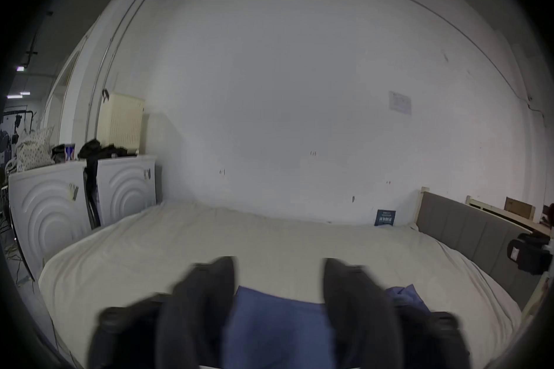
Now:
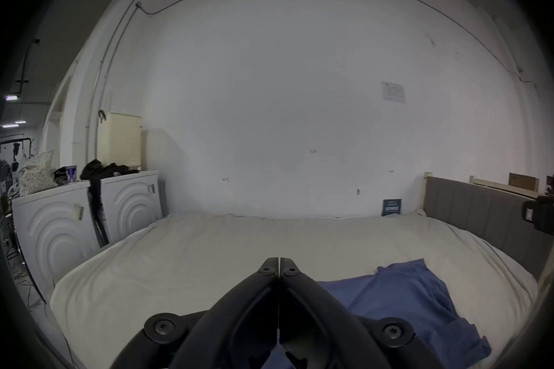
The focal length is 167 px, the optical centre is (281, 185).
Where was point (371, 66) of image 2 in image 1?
[382, 74]
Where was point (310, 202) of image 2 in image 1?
[305, 204]
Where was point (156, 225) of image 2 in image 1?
[148, 211]
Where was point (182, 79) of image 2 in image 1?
[190, 66]
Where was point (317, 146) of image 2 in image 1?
[318, 149]
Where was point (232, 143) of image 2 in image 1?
[233, 136]
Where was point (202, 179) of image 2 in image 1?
[199, 169]
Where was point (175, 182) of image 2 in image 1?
[172, 169]
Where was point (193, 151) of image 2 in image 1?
[193, 140]
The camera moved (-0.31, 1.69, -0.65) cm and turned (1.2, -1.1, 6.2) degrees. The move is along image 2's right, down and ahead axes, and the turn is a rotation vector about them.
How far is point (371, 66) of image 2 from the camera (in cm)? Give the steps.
Match in image 1: (382, 74)
Lens distortion: too large to triangulate
Depth ≈ 97.3 cm
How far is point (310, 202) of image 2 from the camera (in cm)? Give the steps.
Match in image 1: (305, 204)
Lens distortion: small
Without the rotation = (305, 204) rotated by (-1.2, 1.1, -6.2) degrees = (310, 205)
Parallax in y = 205 - 202 = 3 px, too small to triangulate
Depth ≈ 117.2 cm
